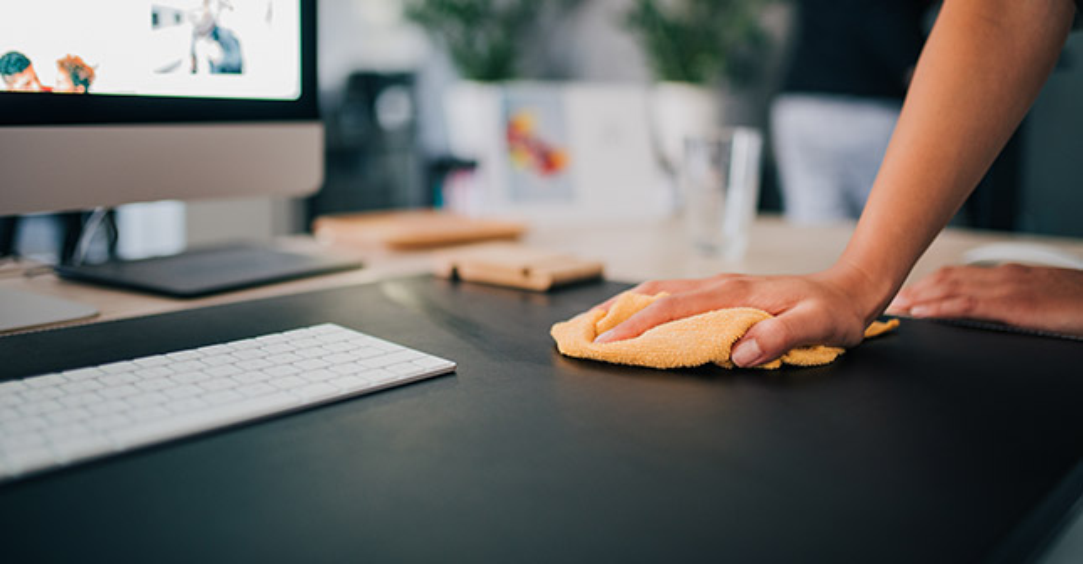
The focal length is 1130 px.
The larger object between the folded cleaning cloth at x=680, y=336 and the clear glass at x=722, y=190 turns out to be the folded cleaning cloth.
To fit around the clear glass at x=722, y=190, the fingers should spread three inches.
